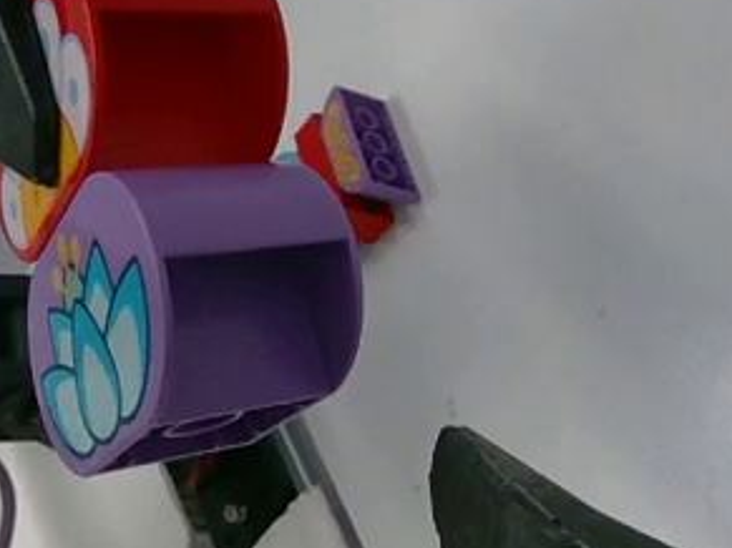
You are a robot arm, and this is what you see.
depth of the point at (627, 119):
39.4 centimetres
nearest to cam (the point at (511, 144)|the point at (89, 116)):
the point at (89, 116)
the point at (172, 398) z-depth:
13.1 centimetres
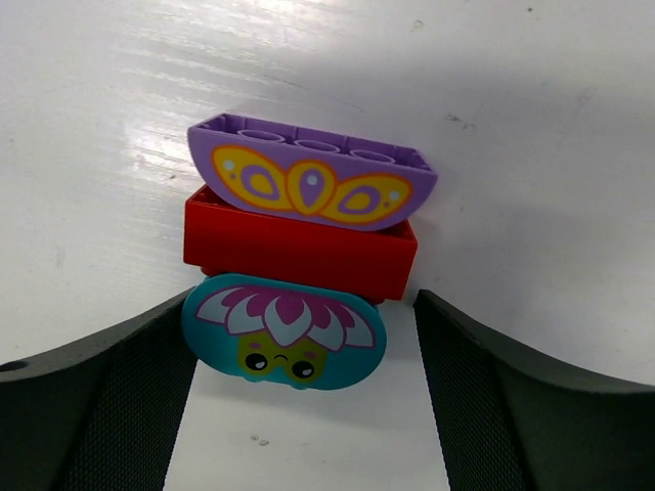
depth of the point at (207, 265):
11.0 centimetres
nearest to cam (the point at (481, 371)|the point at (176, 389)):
the point at (481, 371)
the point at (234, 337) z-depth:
11.2 centimetres
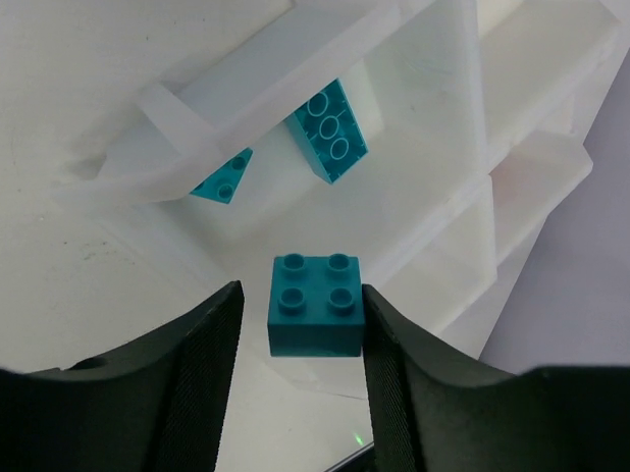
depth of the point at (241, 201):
24.0 centimetres
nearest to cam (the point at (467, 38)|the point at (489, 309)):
the point at (467, 38)
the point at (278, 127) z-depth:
22.8 centimetres
